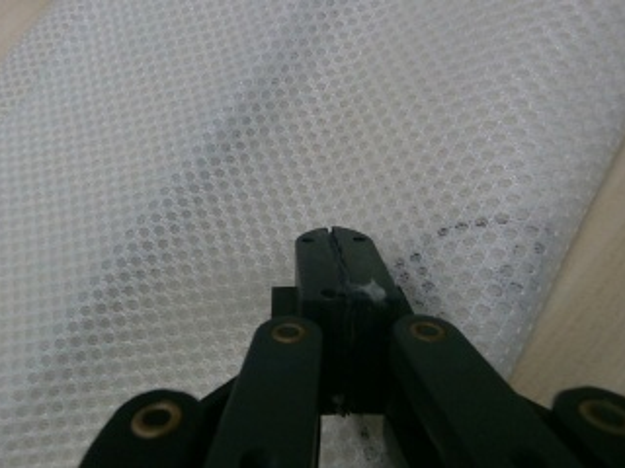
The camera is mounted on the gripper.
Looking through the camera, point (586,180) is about 13.0 cm away.
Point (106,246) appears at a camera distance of 15.4 cm.
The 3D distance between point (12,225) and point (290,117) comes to 12.1 cm.
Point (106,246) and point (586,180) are 16.2 cm apart.
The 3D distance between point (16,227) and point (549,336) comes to 19.5 cm.
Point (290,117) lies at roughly 16.0 cm from the camera.
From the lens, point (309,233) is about 11.7 cm away.
